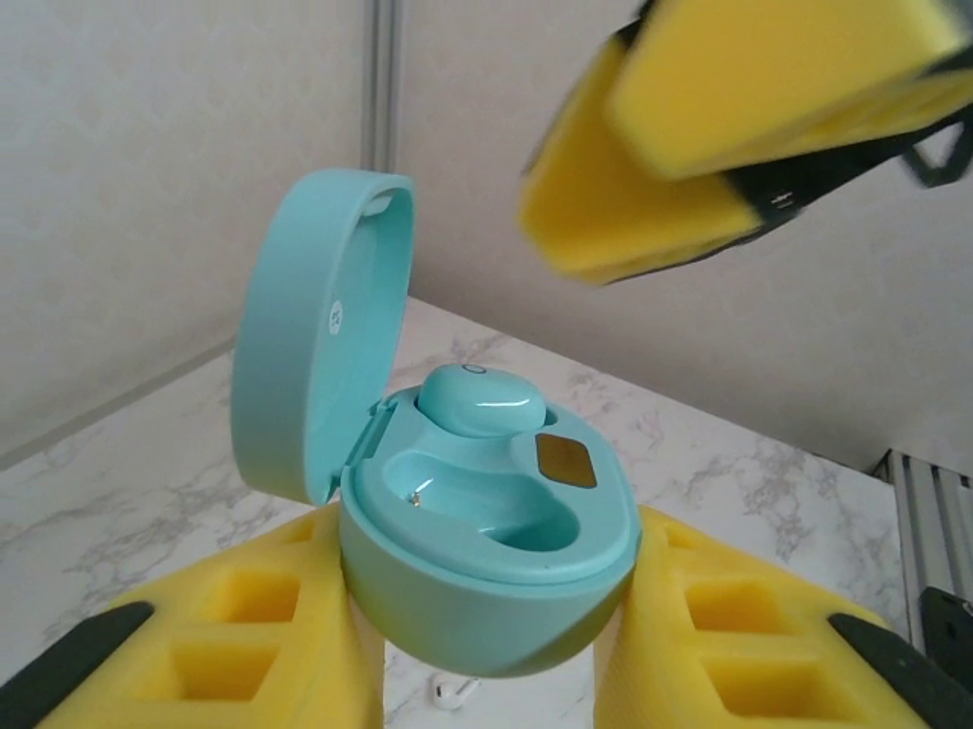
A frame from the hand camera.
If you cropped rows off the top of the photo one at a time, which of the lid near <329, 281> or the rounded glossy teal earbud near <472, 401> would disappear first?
the lid
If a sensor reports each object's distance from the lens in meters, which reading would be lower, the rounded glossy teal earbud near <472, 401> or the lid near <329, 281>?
the lid
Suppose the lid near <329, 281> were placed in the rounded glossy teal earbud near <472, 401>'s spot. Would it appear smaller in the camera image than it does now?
yes
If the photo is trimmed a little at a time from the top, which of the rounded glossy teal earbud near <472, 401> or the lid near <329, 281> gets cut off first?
the lid
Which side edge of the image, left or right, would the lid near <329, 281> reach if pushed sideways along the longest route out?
right
